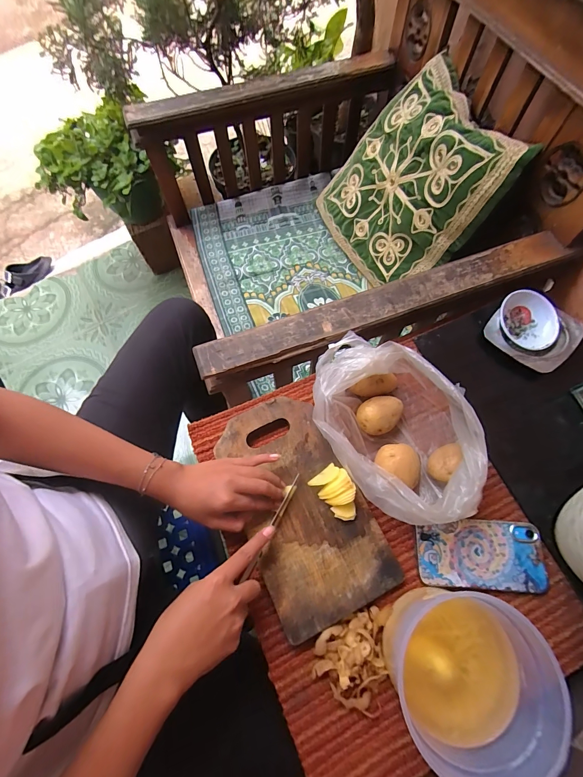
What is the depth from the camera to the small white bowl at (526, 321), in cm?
51.2
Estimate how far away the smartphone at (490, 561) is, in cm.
41.3
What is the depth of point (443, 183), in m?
0.670
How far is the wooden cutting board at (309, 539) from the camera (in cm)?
42.1
